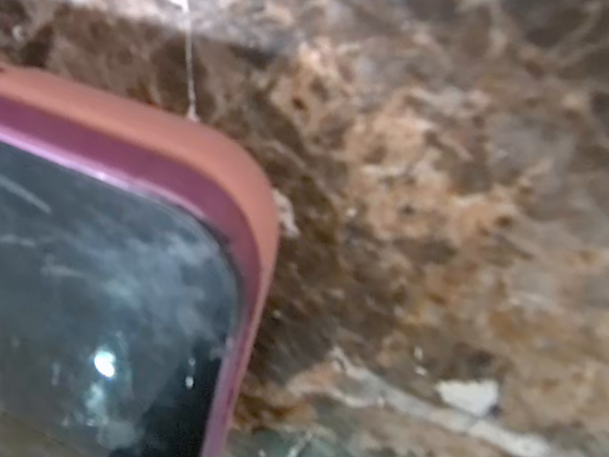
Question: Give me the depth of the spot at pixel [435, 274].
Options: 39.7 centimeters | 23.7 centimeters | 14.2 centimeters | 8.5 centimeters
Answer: 8.5 centimeters

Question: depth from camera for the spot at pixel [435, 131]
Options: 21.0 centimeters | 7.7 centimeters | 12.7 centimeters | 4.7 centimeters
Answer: 7.7 centimeters

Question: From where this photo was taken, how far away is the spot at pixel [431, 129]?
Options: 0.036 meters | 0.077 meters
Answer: 0.077 meters

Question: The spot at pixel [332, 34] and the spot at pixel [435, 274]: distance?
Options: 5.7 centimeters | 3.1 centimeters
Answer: 3.1 centimeters

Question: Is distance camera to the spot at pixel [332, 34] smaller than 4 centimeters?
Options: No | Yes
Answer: No

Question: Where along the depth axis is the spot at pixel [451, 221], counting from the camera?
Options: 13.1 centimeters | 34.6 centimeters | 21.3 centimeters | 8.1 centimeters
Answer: 8.1 centimeters

